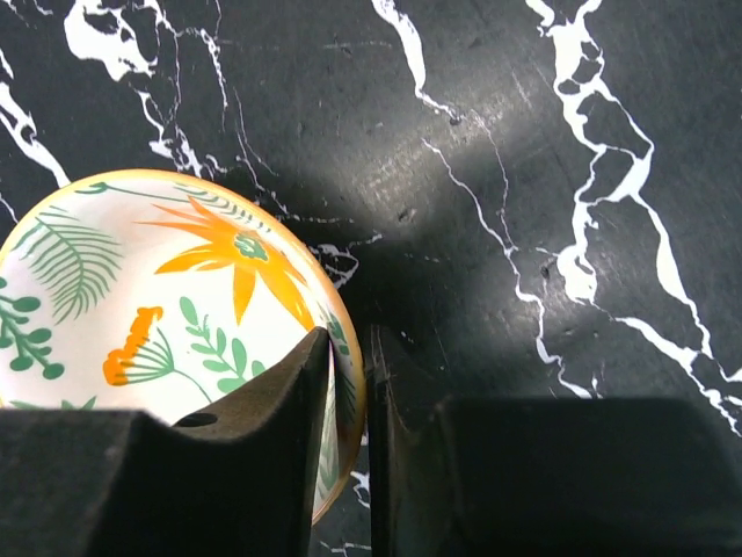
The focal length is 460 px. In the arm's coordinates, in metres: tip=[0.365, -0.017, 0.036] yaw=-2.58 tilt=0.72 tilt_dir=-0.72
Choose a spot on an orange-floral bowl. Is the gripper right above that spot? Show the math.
Orange-floral bowl: pixel (153, 289)
Where the gripper would land: (364, 314)
Gap right in the image ≈ -0.077 m
Gap up in the image ≈ 0.008 m
Image right, in the arm's axes = (cos(yaw), sin(yaw)) = (cos(-2.58), sin(-2.58)) = (-0.846, -0.533)
Image up, in the arm's axes = (-sin(yaw), cos(yaw)) = (0.533, -0.846)
Move = gap right × image right + gap up × image up = -0.077 × (-0.846, -0.533) + 0.008 × (0.533, -0.846) = (0.069, 0.034) m
Target = tip + move = (0.365, -0.017) + (0.069, 0.034) = (0.434, 0.017) m
Distance to move = √(0.069² + 0.034²) = 0.077 m
Lined up (within 0.02 m)? 0.077 ≥ 0.02, so no
